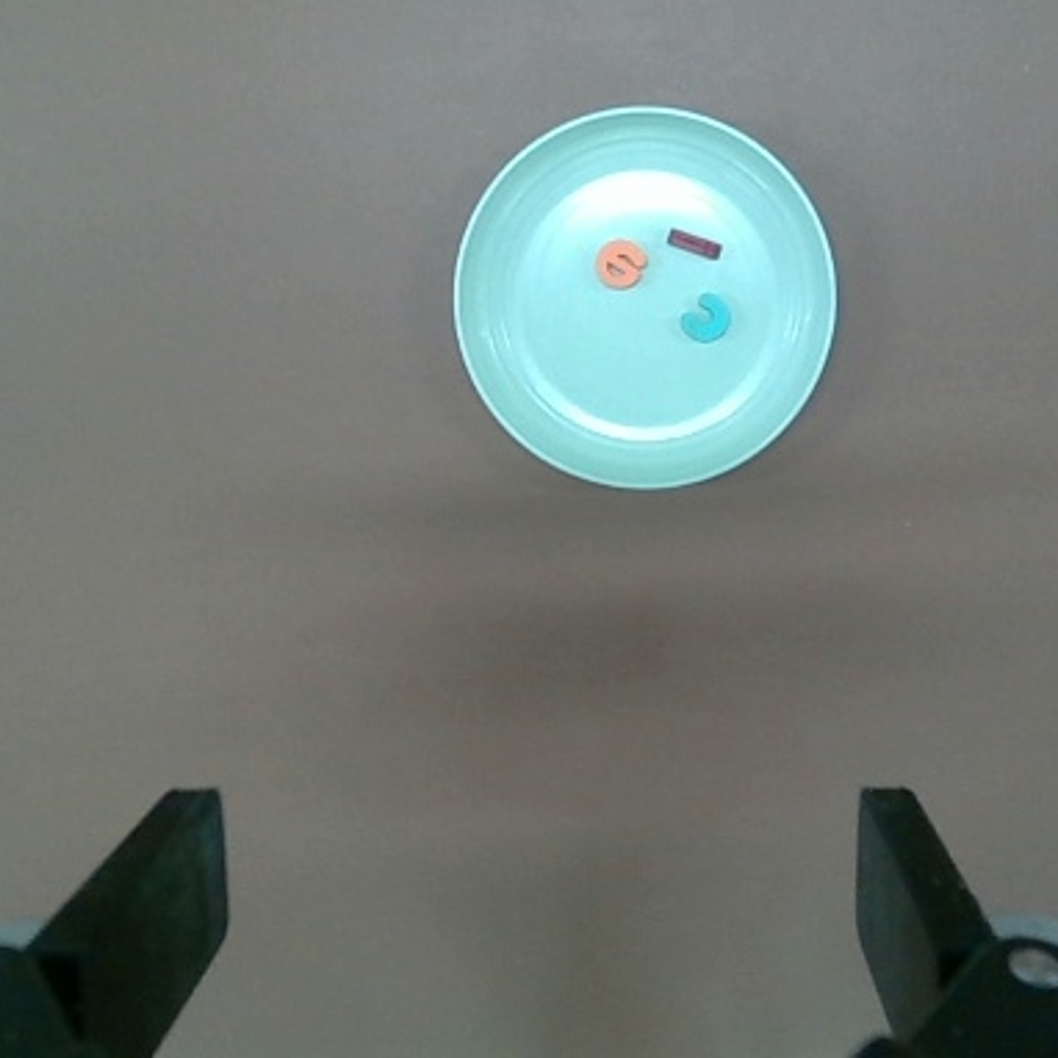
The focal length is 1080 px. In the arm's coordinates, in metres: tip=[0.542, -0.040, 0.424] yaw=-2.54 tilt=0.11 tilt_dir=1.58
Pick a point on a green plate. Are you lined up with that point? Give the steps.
Green plate: at (643, 378)
Going straight down, the gripper lands at: (643, 379)
Offset right in the image ≈ 0.001 m
Offset up in the image ≈ 0.001 m
Image right, in the arm's axes = (cos(yaw), sin(yaw)) = (cos(-2.54), sin(-2.54)) = (-0.824, -0.566)
Image up, in the arm's axes = (-sin(yaw), cos(yaw)) = (0.566, -0.824)
Move = offset right × image right + offset up × image up = 0.001 × (-0.824, -0.566) + 0.001 × (0.566, -0.824) = (0.000, -0.001) m
Goal = tip + move = (0.542, -0.040) + (0.000, -0.001) = (0.542, -0.041) m
Length of the move = √(0.000² + (-0.001)²) = 0.001 m
Lined up (within 0.02 m)? 0.001 < 0.02, so yes
